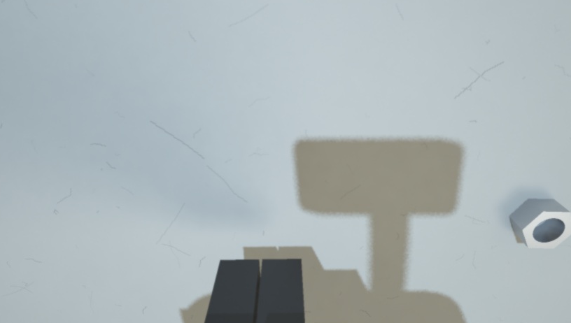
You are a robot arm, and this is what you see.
| the nut @ (x=546, y=230) camera distance | 13 cm |
| the point at (x=329, y=24) depth | 10 cm |
| farther object (the point at (x=294, y=5) | the point at (x=291, y=163)) | the point at (x=291, y=163) |
| the point at (x=182, y=203) depth estimate | 13 cm |
| camera depth of the point at (x=506, y=73) | 11 cm |
| lens-to-point at (x=146, y=247) distance | 14 cm |
| the point at (x=291, y=163) ↔ the nut @ (x=546, y=230) distance | 10 cm |
| 3D distance between the point at (x=146, y=247) and the point at (x=294, y=5) | 11 cm |
